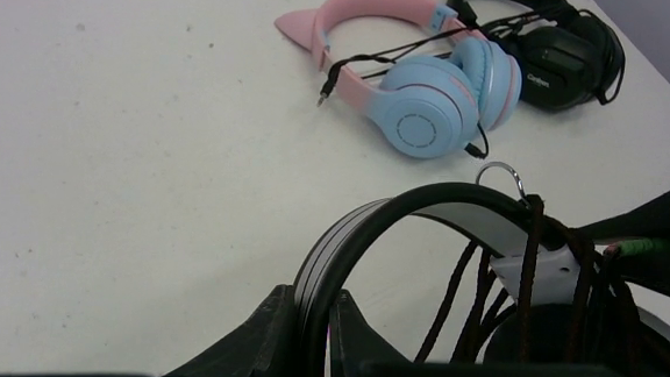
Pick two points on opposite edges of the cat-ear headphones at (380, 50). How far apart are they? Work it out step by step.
Real size ~ 19.7 cm
Endpoints: (316, 9), (497, 126)
Size in the image = sqrt((497 - 316)**2 + (126 - 9)**2) = 216 px
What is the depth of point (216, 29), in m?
0.418
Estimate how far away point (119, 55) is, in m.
0.379
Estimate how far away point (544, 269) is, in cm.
18.9
